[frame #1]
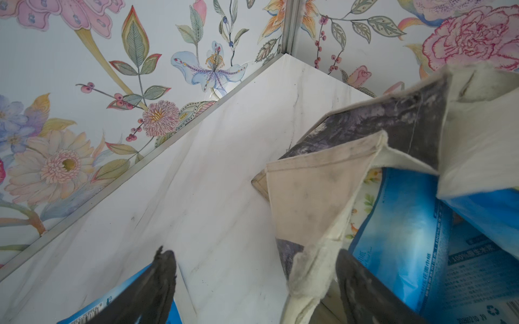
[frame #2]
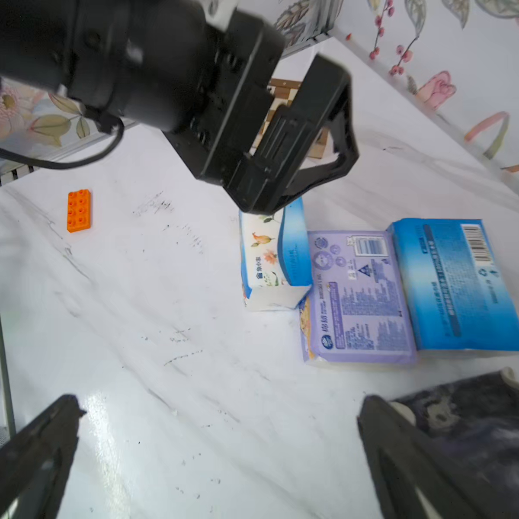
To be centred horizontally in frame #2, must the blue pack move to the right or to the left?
left
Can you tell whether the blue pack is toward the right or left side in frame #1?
right
